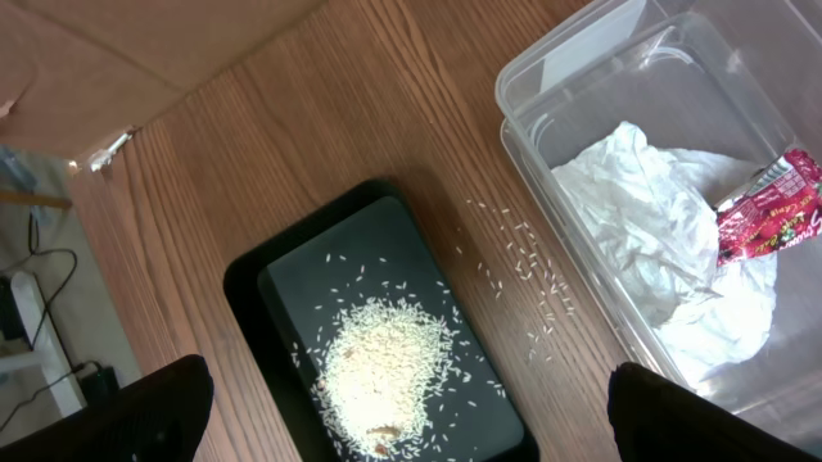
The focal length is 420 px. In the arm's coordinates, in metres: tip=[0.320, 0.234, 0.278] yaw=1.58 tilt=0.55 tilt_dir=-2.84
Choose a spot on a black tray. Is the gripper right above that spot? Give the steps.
Black tray: at (280, 277)
Going straight down, the gripper lands at: (466, 292)
Error right in the image ≈ -0.181 m
Error up in the image ≈ 0.010 m
Image right, in the arm's axes = (cos(yaw), sin(yaw)) = (cos(1.58), sin(1.58)) = (-0.009, 1.000)
Image up, in the arm's axes = (-sin(yaw), cos(yaw)) = (-1.000, -0.009)
Move = error right × image right + error up × image up = -0.181 × (-0.009, 1.000) + 0.010 × (-1.000, -0.009) = (-0.008, -0.181) m
New position = tip + move = (0.320, 0.234) + (-0.008, -0.181) = (0.312, 0.053) m
Distance to move = √((-0.008)² + (-0.181)²) = 0.181 m
Lined up (within 0.02 m)? 0.181 ≥ 0.02, so no
